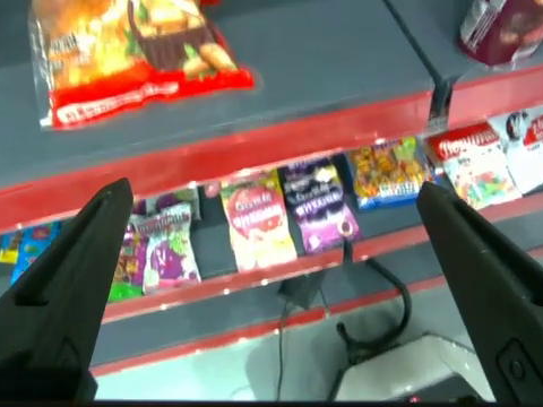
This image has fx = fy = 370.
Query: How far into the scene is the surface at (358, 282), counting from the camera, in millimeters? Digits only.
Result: 1073
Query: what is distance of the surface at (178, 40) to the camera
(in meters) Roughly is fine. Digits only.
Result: 0.29
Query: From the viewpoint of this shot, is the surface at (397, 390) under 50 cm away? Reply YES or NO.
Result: NO
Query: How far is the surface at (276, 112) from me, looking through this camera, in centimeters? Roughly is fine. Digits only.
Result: 32
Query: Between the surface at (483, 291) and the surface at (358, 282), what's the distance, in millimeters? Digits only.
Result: 1020
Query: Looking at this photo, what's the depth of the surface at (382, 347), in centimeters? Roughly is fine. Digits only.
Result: 106
